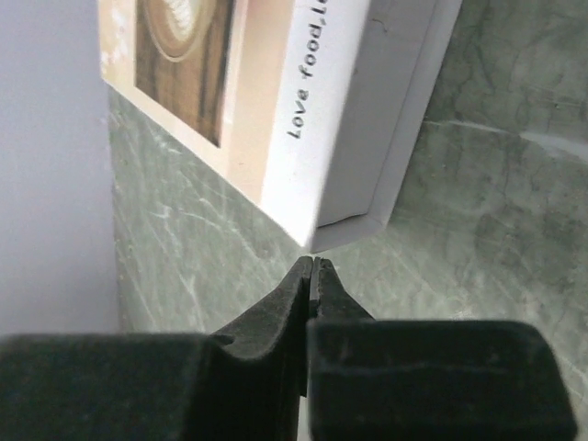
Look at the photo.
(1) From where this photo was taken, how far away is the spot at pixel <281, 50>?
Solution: Relative to the camera, the spot at pixel <281, 50> sits at a depth of 13.5 centimeters.
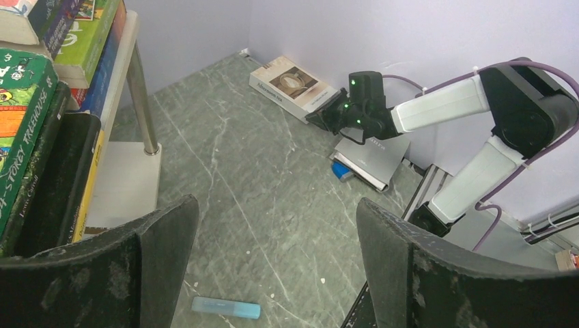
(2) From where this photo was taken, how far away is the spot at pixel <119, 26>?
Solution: Relative to the camera, the spot at pixel <119, 26> sits at a depth of 35.4 centimeters.
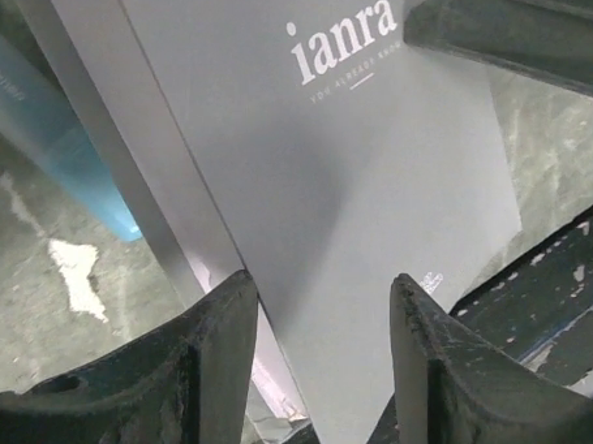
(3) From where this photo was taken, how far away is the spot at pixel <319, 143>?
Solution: Relative to the camera, the spot at pixel <319, 143> sits at a depth of 17.3 centimeters.
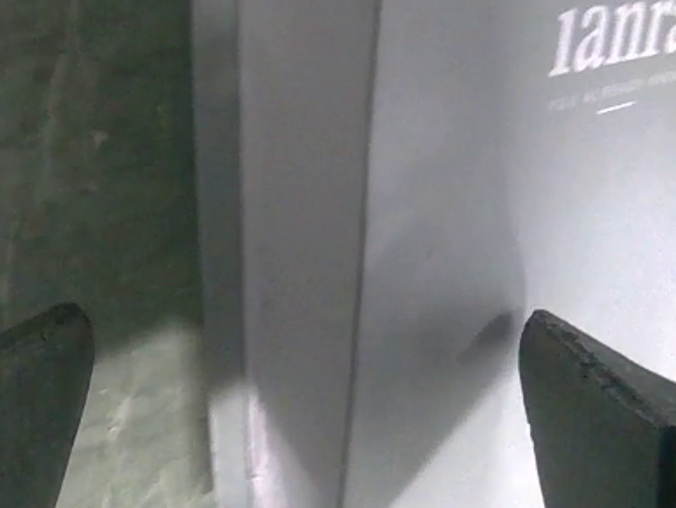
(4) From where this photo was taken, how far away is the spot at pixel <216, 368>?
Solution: Relative to the camera, the spot at pixel <216, 368> sits at a depth of 17.5 centimeters.
